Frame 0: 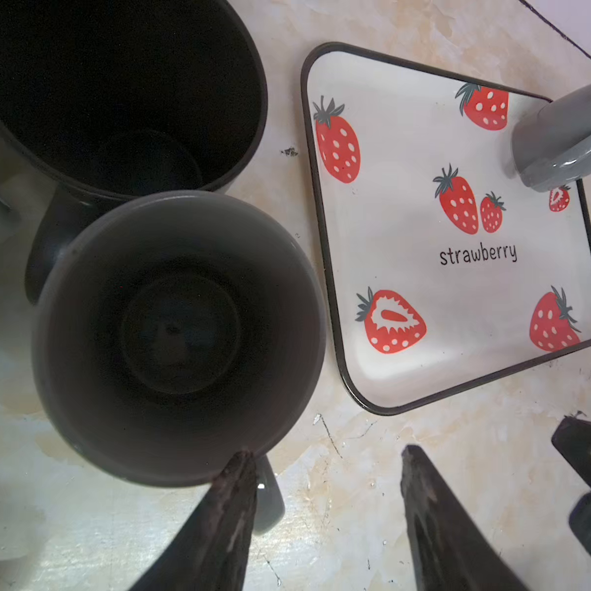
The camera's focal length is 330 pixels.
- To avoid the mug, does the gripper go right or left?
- left
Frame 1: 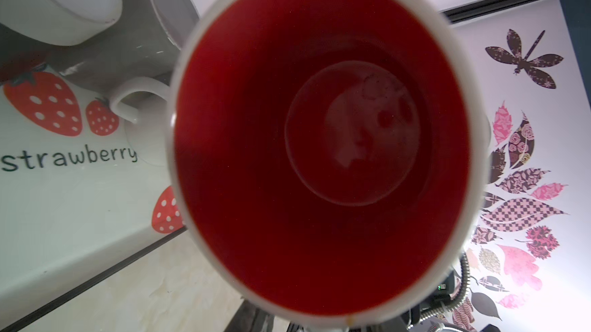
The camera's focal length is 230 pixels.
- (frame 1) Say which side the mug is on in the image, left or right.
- left
